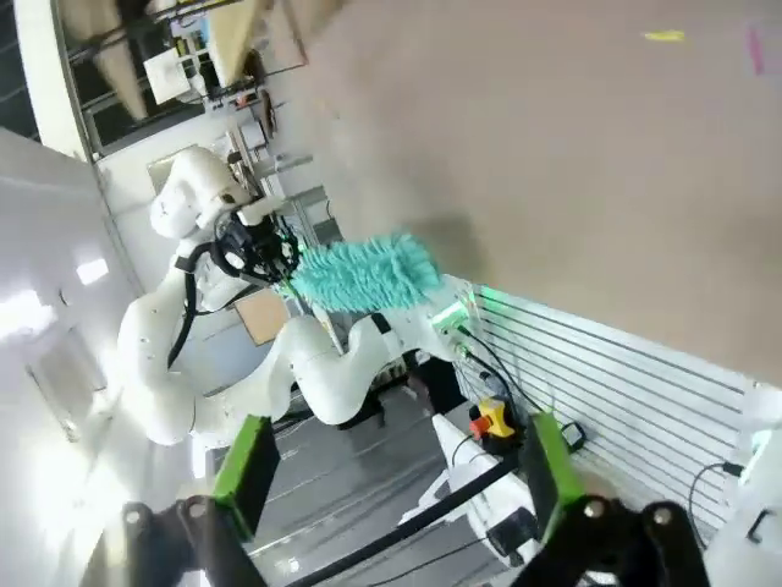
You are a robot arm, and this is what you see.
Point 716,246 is 0.0 cm above the work surface.
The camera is 28.1 cm above the work surface.
